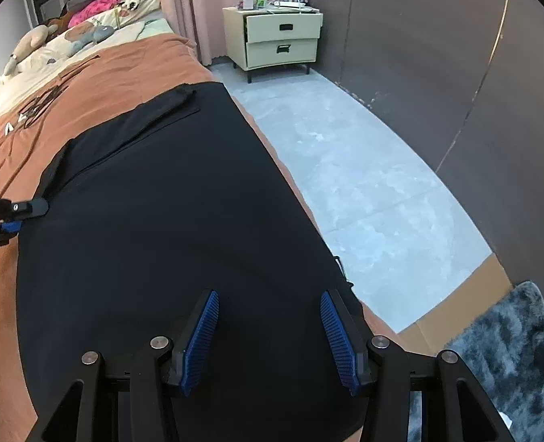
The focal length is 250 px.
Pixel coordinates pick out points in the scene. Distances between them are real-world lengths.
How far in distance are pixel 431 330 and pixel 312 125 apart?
35.86 inches

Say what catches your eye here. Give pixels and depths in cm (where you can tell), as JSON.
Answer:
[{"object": "grey floor", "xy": [353, 186], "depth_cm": 86.4}, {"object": "cream blanket", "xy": [71, 44]}, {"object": "grey shaggy rug", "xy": [513, 355]}, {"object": "pale two-drawer nightstand", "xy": [280, 40]}]

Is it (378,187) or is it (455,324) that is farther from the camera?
(378,187)

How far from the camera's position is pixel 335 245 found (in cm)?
73.4

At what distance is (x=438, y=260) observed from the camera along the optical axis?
2.239 feet

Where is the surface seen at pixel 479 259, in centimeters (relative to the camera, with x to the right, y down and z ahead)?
(73.3, 12.3, 67.8)

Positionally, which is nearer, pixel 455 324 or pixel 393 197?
pixel 455 324

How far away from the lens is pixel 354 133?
40.82 inches

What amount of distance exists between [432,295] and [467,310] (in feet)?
0.51

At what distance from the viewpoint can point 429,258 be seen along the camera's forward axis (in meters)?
0.69

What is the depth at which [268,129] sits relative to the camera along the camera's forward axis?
3.429 ft

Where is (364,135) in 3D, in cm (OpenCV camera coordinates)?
(39.9, -37.5, 102.9)

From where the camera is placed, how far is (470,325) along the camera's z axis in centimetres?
56.1

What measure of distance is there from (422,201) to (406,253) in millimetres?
246

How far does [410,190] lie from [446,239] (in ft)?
0.76

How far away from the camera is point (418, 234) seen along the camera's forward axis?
0.74 m

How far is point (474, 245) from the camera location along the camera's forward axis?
708 millimetres

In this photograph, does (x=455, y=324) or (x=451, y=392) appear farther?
(x=455, y=324)
